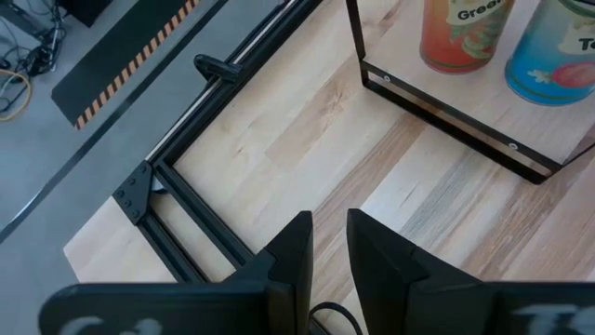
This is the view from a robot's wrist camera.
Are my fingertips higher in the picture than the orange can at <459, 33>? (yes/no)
no
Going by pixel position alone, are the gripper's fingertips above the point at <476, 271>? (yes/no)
yes
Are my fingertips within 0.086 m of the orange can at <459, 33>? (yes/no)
no
